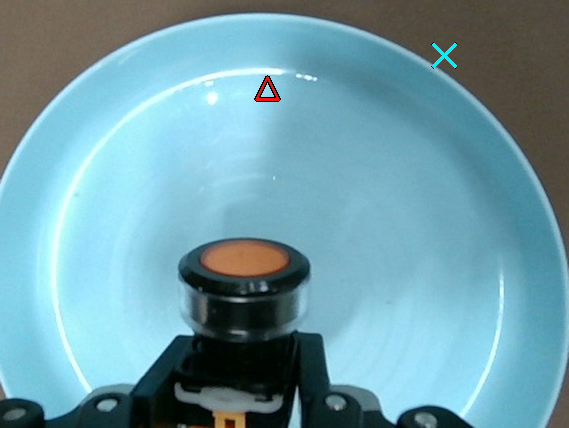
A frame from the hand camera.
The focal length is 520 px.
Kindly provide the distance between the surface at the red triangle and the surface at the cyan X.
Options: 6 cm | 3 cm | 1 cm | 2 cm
6 cm

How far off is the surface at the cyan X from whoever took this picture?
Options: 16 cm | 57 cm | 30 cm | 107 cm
16 cm

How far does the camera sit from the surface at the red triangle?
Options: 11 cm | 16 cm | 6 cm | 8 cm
16 cm

